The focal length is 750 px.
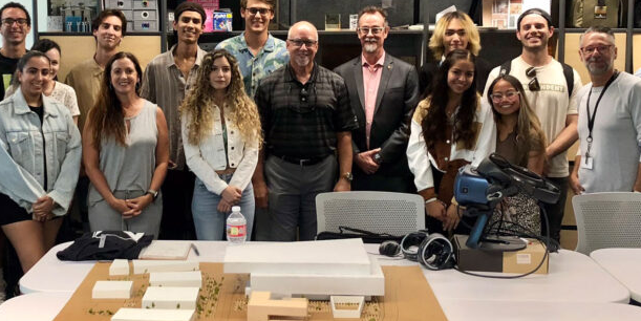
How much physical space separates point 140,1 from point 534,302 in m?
3.66

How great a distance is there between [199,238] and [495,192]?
173 centimetres

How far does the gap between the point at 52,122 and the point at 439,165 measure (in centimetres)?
179

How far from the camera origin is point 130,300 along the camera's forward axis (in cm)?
199

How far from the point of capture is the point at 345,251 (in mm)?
2178

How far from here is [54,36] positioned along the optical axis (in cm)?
492

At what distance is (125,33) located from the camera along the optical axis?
4743mm

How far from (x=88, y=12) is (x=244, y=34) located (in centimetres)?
155

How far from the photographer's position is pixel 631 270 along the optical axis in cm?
246

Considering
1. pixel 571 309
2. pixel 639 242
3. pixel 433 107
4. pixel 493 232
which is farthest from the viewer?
pixel 433 107

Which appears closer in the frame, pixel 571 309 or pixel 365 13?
pixel 571 309

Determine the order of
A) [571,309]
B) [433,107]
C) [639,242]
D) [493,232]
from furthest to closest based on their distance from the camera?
[433,107] → [639,242] → [493,232] → [571,309]

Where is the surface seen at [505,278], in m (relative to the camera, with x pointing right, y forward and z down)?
(0.55, 2.35, 0.35)

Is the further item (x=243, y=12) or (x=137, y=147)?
(x=243, y=12)

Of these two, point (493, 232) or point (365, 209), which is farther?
point (365, 209)

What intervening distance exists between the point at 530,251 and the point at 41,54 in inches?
88.2

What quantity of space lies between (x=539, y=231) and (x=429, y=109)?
2.38 feet

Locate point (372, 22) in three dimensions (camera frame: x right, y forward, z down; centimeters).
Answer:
(28, 408, -74)

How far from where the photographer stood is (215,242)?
2649 mm

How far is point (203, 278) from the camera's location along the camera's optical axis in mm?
2167

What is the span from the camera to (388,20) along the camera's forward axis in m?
5.48

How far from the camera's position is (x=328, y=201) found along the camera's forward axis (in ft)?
9.94

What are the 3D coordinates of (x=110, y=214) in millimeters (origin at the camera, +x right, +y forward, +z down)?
(-959, 3376, 248)
